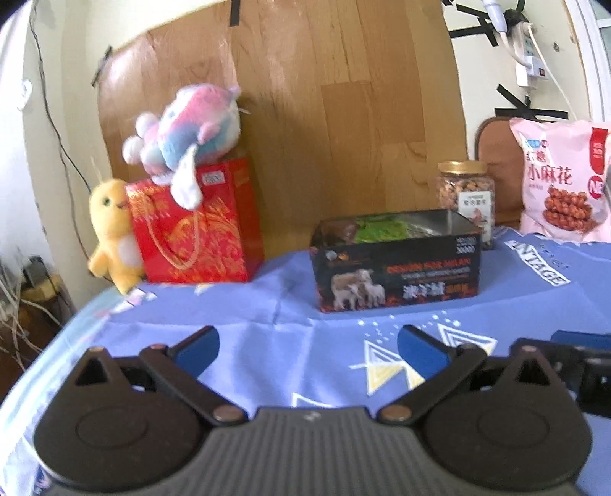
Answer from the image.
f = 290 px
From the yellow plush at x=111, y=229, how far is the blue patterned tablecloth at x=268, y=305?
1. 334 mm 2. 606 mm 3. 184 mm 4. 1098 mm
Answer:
1
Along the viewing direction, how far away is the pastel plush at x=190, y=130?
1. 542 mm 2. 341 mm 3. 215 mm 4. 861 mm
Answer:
2
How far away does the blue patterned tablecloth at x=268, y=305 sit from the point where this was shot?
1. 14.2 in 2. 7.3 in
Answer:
1
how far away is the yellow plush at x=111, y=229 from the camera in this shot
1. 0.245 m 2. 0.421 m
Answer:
2
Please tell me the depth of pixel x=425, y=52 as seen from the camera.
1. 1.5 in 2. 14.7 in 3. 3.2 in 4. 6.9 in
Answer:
2
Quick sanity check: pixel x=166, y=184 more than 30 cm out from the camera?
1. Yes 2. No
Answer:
1
